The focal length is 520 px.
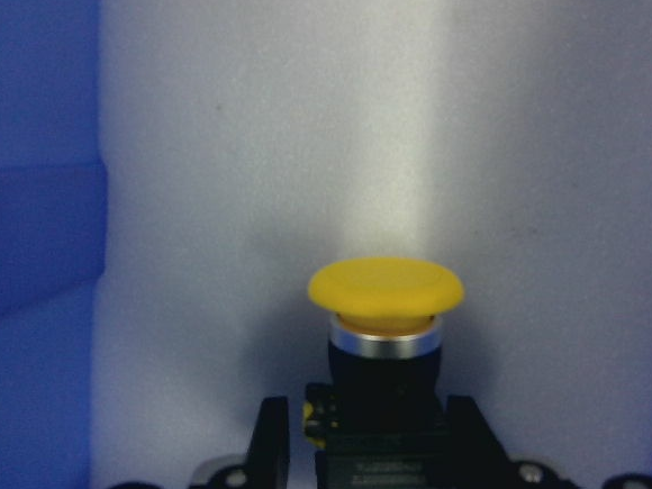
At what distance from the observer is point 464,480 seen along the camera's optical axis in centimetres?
12.4

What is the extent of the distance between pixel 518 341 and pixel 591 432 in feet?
0.123

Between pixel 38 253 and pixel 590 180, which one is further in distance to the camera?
pixel 590 180

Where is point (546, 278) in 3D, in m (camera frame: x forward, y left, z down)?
(0.154, -0.065, 0.010)

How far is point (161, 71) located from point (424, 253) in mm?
93

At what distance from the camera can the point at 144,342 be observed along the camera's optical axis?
0.162 metres

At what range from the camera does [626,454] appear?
161 millimetres

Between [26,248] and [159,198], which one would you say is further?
[159,198]

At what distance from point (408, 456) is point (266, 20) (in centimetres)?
12.2

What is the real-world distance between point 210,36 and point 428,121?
0.066 m

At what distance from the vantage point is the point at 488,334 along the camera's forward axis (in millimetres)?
158

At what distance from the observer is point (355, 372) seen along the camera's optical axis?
133 millimetres

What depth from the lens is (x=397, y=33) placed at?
0.477 feet

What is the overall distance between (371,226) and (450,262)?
0.084 feet

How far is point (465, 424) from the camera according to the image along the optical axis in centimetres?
13.2

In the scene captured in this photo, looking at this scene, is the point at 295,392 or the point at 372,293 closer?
the point at 372,293

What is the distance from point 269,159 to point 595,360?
11.5 centimetres

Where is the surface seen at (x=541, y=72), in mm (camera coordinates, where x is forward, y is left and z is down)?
(145, -60, -48)

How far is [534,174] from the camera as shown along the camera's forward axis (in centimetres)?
15.0

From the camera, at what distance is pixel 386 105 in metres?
0.149

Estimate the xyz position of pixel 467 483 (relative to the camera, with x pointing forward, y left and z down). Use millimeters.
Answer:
(123, -33, 56)
